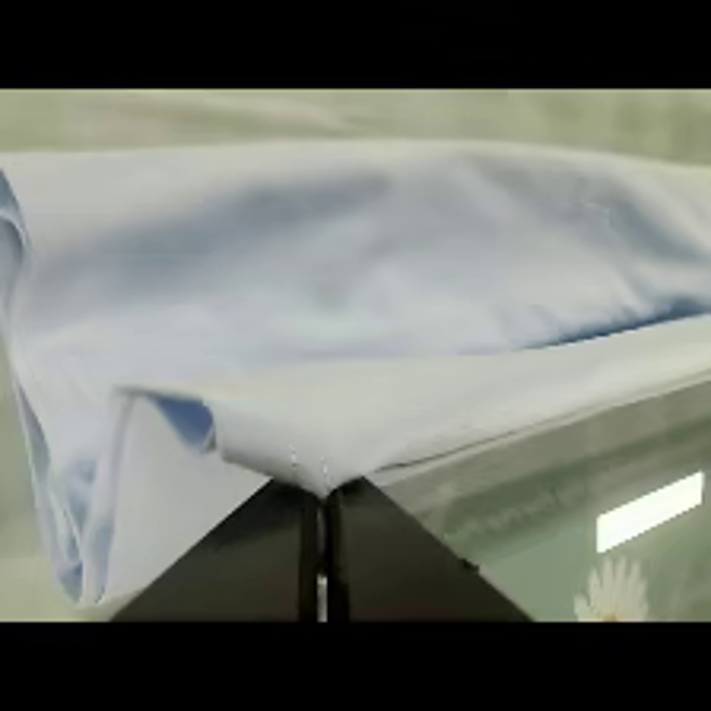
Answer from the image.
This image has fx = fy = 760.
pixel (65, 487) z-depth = 9.5 inches
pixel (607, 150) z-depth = 18.2 inches
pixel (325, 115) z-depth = 12.4 inches
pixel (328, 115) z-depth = 12.4 inches
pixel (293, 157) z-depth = 11.7 inches
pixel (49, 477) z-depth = 9.5 inches
